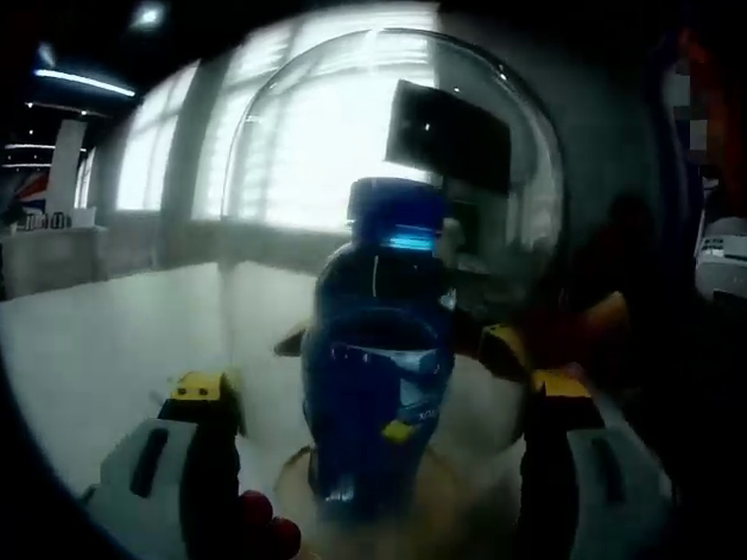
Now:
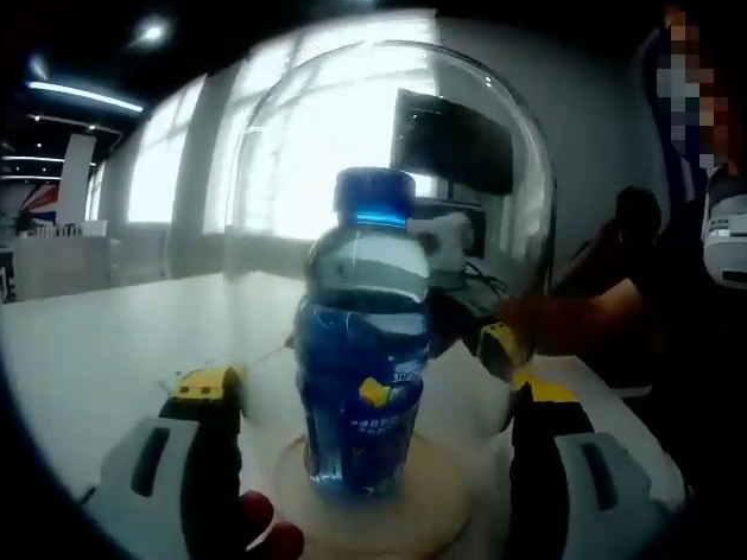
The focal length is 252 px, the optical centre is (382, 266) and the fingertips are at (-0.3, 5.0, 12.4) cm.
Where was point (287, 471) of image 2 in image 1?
[288, 488]
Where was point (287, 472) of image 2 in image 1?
[288, 489]
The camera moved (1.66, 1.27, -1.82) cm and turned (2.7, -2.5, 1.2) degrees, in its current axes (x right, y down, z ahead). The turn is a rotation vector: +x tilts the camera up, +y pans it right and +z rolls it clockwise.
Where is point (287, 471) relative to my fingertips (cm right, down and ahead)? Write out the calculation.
Match in image 1: (288, 488)
Lens distortion: too large to triangulate
Estimated depth ≈ 14.3 cm
Right of the camera ≈ -7.7 cm
Down from the camera ≈ 16.9 cm
Offset = (right, down, depth) - fingertips = (-7.7, 16.9, 14.3) - (-0.3, 5.0, 12.4) = (-7.4, 11.9, 1.9) cm
Between the fingers? no
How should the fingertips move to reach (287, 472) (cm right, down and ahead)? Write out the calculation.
Match in image 1: (288, 489)
Lens distortion: too large to triangulate
Estimated depth ≈ 14.2 cm
Right of the camera ≈ -7.7 cm
Down from the camera ≈ 16.9 cm
Offset = (right, down, depth) - fingertips = (-7.7, 16.9, 14.2) - (-0.3, 5.0, 12.4) = (-7.4, 11.9, 1.8) cm
Between the fingers? no
